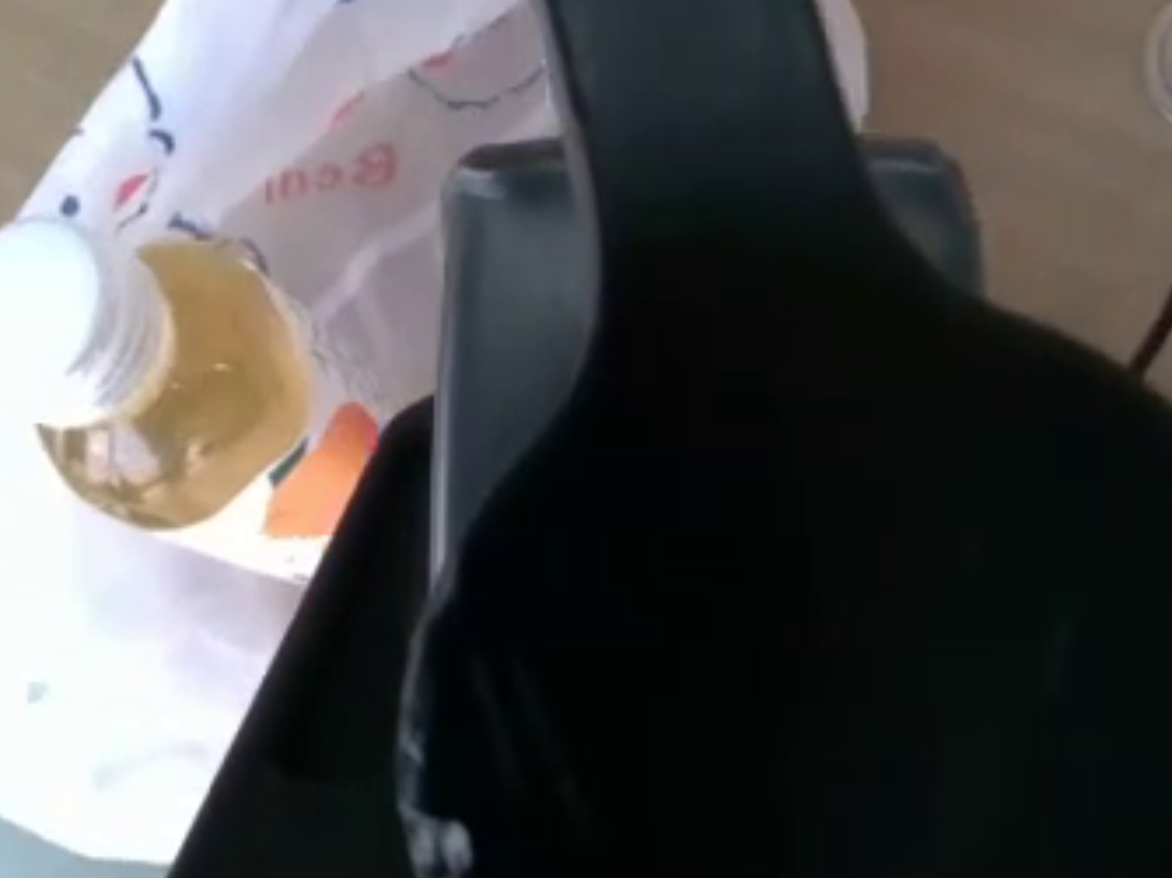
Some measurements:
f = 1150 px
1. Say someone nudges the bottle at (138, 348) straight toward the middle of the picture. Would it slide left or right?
Right.
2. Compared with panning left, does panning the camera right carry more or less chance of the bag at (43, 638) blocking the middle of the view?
Less.
